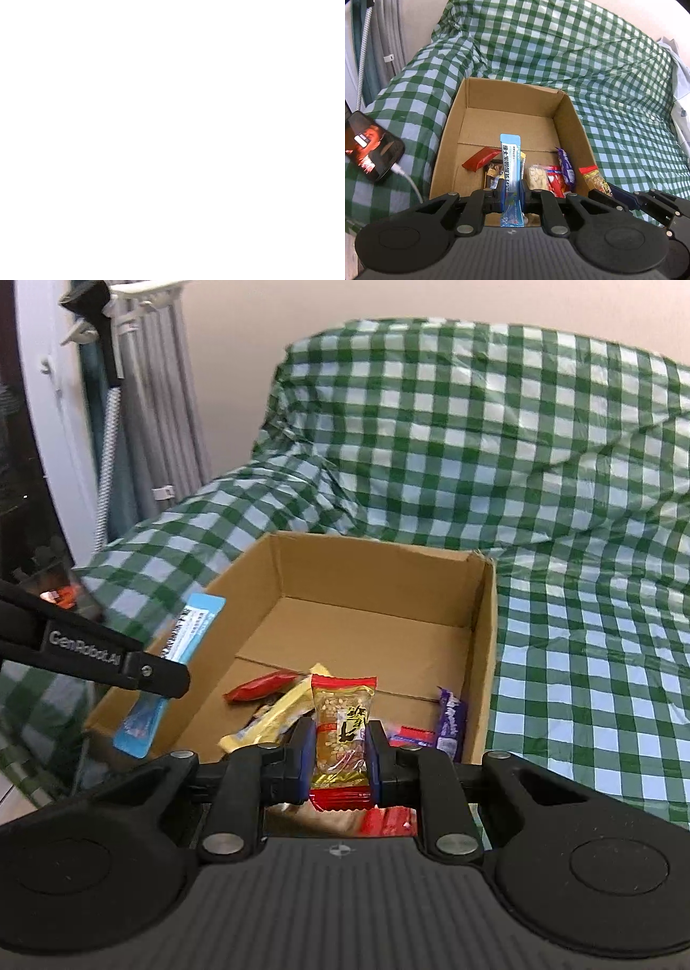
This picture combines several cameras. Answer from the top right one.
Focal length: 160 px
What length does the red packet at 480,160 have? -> 78 mm
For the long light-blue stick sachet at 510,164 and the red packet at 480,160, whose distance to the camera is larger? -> the red packet
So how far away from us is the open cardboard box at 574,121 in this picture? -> 368 mm
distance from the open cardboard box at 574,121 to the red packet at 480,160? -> 238 mm
